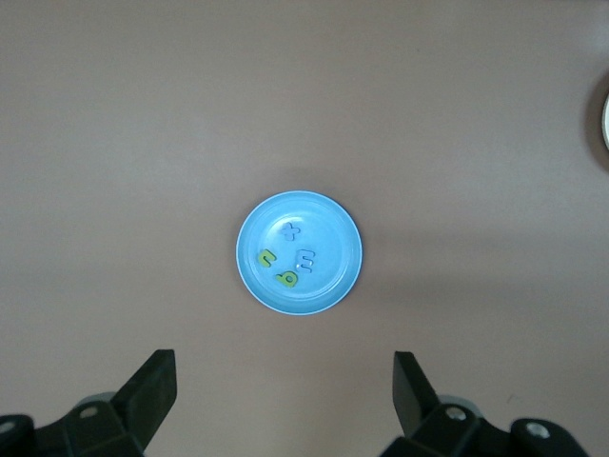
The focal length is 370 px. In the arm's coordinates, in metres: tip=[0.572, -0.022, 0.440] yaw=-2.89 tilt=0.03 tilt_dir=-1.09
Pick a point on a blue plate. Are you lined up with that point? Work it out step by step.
Blue plate: at (299, 242)
Where the gripper would land: (303, 253)
Offset right in the image ≈ -0.007 m
Offset up in the image ≈ 0.018 m
Image right, in the arm's axes = (cos(yaw), sin(yaw)) = (cos(-2.89), sin(-2.89)) = (-0.969, -0.249)
Image up, in the arm's axes = (-sin(yaw), cos(yaw)) = (0.249, -0.969)
Move = offset right × image right + offset up × image up = -0.007 × (-0.969, -0.249) + 0.018 × (0.249, -0.969) = (0.011, -0.016) m
Goal = tip + move = (0.572, -0.022) + (0.011, -0.016) = (0.583, -0.038) m
Distance to move = √(0.011² + (-0.016)²) = 0.019 m
Lined up (within 0.02 m)? 0.019 < 0.02, so yes
